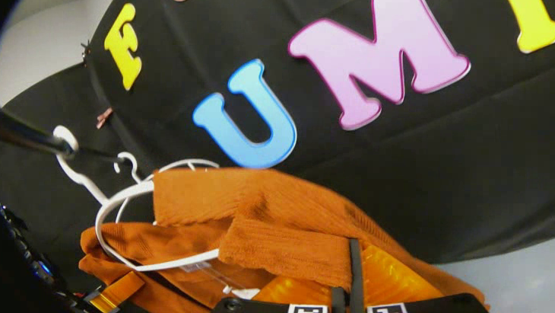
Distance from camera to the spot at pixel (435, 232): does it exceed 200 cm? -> no
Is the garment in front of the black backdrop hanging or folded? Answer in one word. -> Hanging
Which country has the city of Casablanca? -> Casablanca is in Morocco.
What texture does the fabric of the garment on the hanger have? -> Fine ribs, like corduroy
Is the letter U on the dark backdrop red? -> No, it's blue
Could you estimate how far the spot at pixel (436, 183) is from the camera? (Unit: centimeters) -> 57.3 cm
